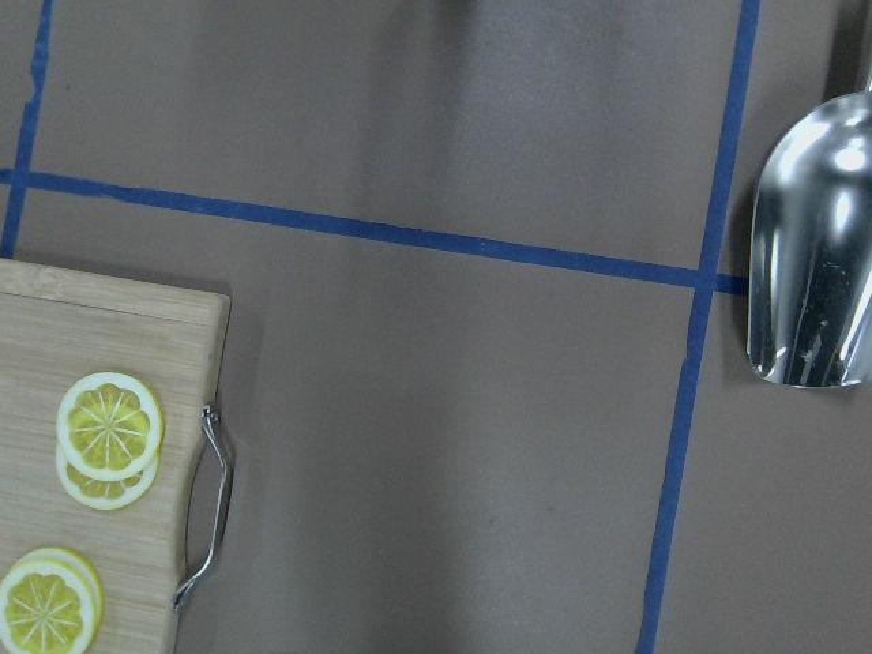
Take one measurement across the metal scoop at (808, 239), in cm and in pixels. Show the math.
Actual size ≈ 13.8 cm
Edges: (808, 113), (808, 387)
Size in the image = 387 − 113 = 274 px
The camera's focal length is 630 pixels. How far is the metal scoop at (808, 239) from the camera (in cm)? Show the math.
Distance from the camera = focal length × actual size ÷ size in the image = 630 × 13.8 ÷ 274 = 31.7 cm
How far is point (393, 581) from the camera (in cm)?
35.1
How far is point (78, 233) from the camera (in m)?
0.366
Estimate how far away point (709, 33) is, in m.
0.343
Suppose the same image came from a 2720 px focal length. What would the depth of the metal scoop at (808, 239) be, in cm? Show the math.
Distance from the camera = focal length × actual size ÷ size in the image = 2720 × 13.8 ÷ 274 = 137.0 cm
